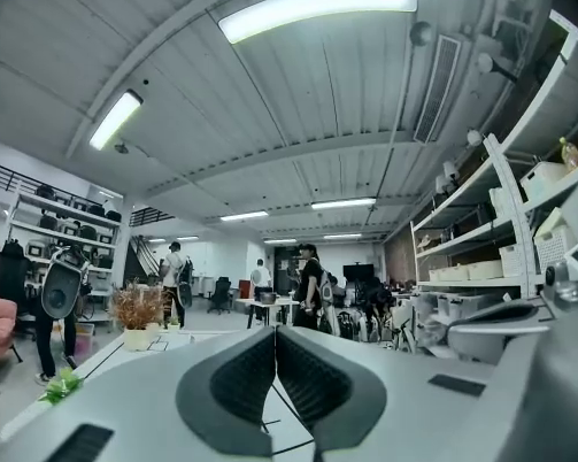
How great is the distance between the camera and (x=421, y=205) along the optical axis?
126.36 inches

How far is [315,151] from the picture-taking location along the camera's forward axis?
217.1 cm

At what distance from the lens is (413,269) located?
3.95 m

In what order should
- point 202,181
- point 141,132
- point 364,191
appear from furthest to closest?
1. point 364,191
2. point 202,181
3. point 141,132

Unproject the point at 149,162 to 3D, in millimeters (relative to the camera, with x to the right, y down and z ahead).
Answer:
(-2280, -1195, 2280)

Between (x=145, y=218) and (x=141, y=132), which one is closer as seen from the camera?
(x=141, y=132)

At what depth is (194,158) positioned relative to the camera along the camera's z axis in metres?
2.39

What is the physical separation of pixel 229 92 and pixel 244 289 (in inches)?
183.42

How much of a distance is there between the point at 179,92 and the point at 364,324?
4062 millimetres

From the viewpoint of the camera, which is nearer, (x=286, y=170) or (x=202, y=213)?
(x=286, y=170)

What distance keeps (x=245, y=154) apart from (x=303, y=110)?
3.580 feet

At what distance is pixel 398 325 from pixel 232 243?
4.37 m

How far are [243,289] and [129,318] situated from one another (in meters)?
4.70

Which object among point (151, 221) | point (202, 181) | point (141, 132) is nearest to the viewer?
point (141, 132)

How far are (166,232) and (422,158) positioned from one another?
6.30 m

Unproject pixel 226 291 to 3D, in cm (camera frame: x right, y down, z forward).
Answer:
(-177.5, 174.2, 459.8)

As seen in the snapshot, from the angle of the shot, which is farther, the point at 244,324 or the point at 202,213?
the point at 202,213

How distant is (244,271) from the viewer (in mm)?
4475

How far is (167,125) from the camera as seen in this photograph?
170.8cm

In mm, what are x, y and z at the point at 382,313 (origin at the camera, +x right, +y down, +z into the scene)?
(1794, 1521, 2911)

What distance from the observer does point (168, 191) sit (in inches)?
115.30

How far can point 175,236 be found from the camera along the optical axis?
456.3cm

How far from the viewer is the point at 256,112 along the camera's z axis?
1.76 meters
